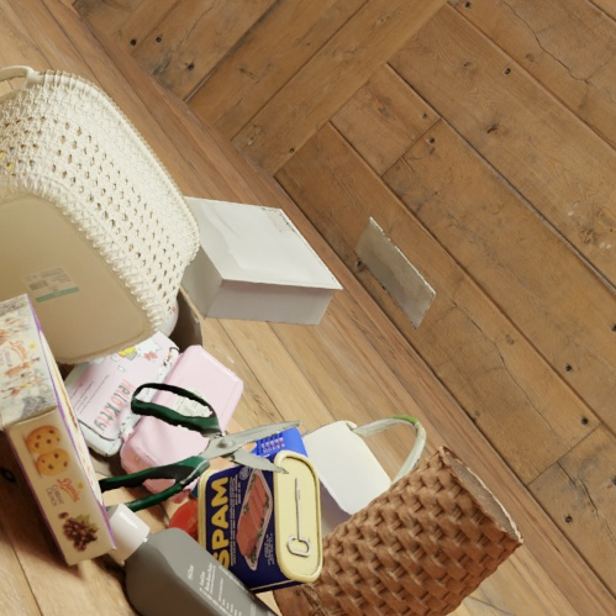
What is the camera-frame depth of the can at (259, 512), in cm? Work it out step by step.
Opposite edges: (279, 451), (278, 589)
True size parallel to the image plane ≈ 11.6 cm
Size in pixels = √((279 − 278)² + (589 − 451)²) = 138 px
Focal length ≈ 1130 px
Distance from the camera = focal length × true size / size in pixels = 1130 × 11.6 / 138 = 95.0 cm
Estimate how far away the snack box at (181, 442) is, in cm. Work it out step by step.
Opposite edges: (232, 370), (143, 489)
True size parallel to the image plane ≈ 14.8 cm
Size in pixels = √((232 − 143)² + (489 − 370)²) = 149 px
Distance from the camera = focal length × true size / size in pixels = 1130 × 14.8 / 149 = 112.2 cm
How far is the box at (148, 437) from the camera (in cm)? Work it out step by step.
Opposite edges: (83, 437), (237, 374)
True size parallel to the image plane ≈ 15.7 cm
Size in pixels = √((237 − 83)² + (437 − 374)²) = 166 px
Distance from the camera = focal length × true size / size in pixels = 1130 × 15.7 / 166 = 106.9 cm
